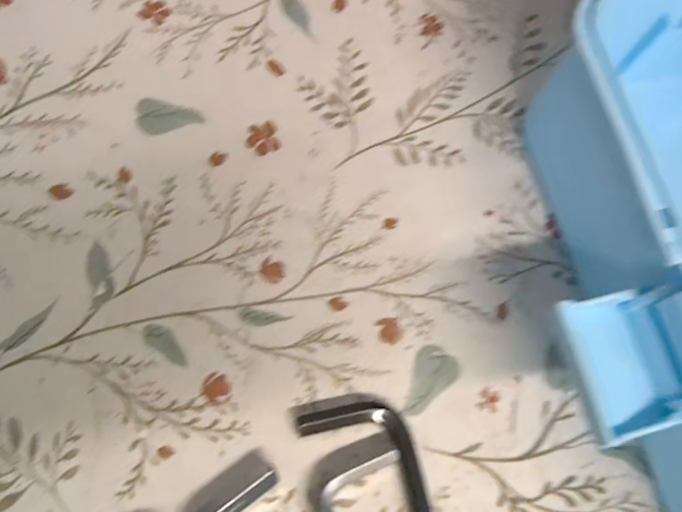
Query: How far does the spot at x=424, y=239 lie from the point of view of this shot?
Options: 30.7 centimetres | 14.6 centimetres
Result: 30.7 centimetres
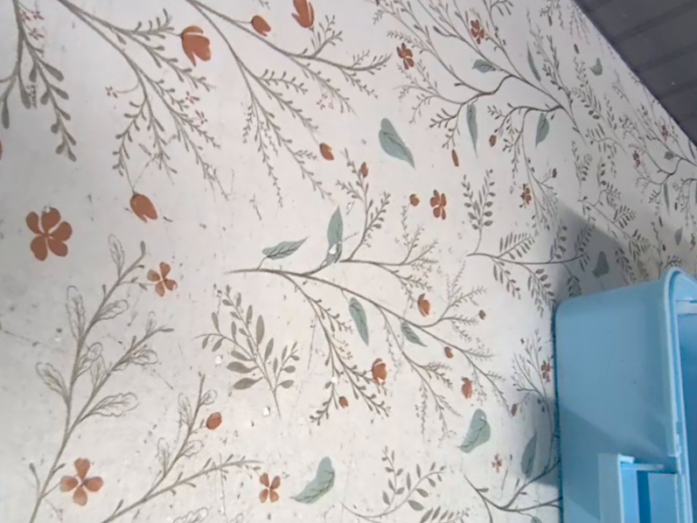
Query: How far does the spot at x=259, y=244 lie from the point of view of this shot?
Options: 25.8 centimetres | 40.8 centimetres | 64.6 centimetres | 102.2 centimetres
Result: 25.8 centimetres
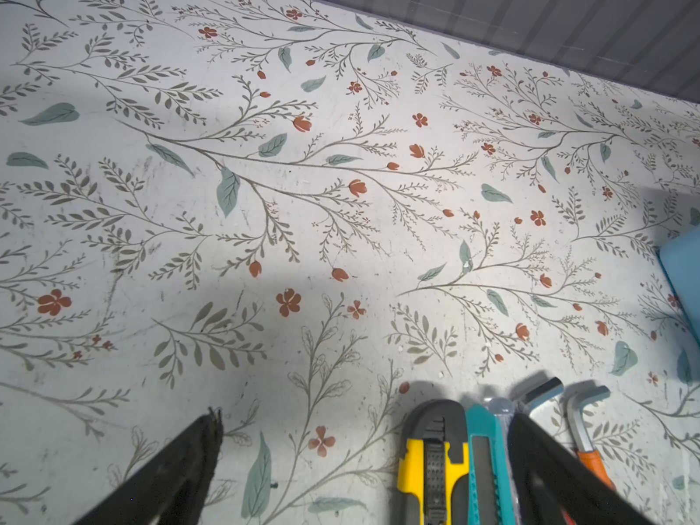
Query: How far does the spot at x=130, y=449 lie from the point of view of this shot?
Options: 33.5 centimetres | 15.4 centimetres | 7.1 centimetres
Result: 15.4 centimetres
